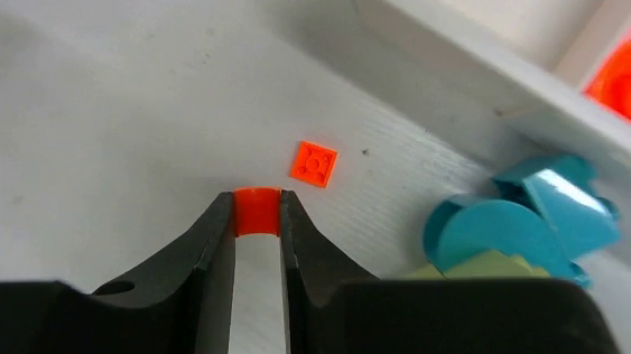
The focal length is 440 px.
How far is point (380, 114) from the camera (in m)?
0.19
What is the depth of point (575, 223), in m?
0.14
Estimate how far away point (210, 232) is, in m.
0.10
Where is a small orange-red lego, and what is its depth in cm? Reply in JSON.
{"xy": [313, 164], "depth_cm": 18.9}
